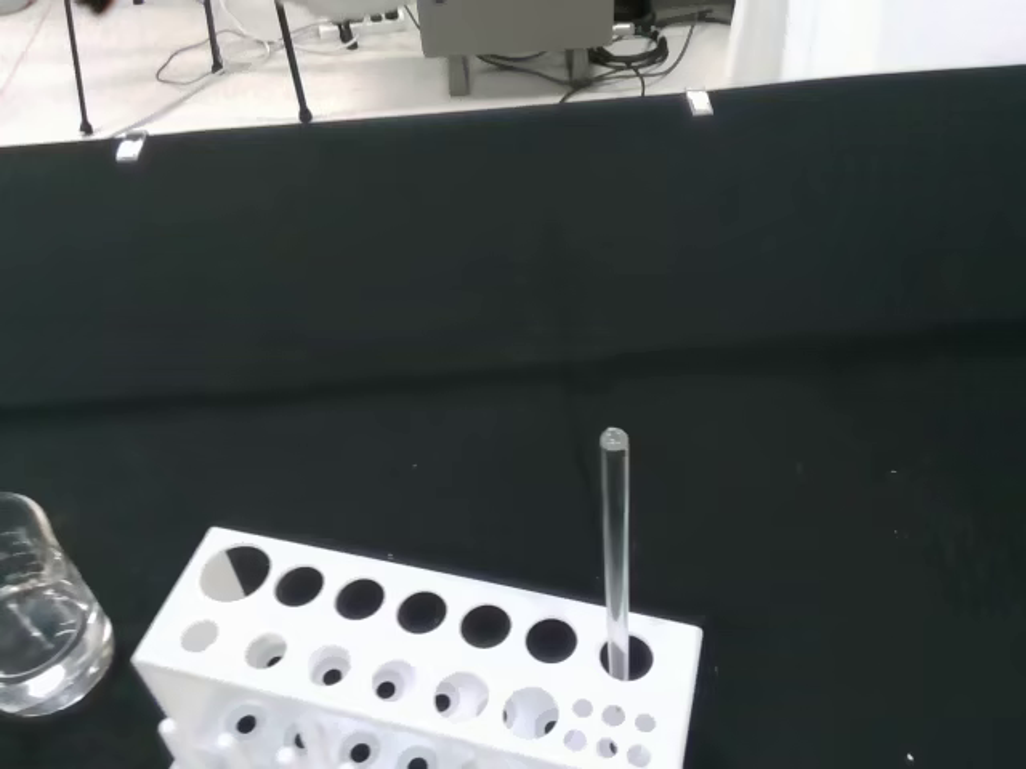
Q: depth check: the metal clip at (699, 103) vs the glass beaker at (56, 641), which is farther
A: metal clip
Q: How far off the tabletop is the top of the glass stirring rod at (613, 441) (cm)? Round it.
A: 25
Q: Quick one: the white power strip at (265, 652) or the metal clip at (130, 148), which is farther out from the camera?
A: metal clip
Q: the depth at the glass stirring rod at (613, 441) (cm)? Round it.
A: 27
